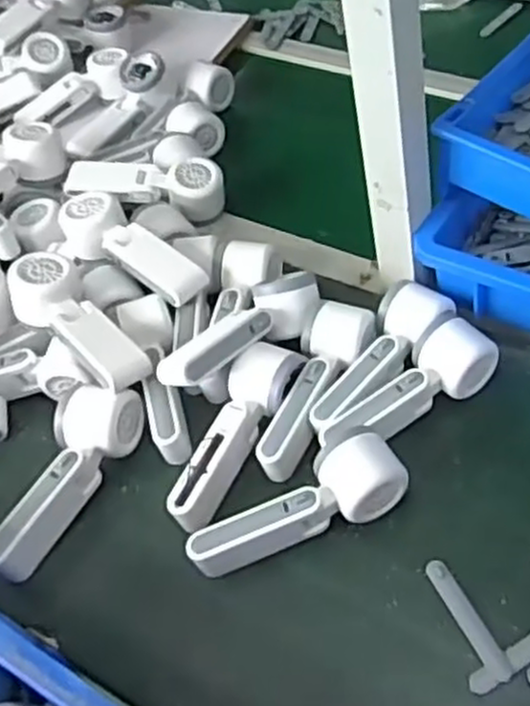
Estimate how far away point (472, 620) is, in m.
0.535
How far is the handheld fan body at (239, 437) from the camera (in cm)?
62.8
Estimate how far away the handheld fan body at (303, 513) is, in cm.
58.4
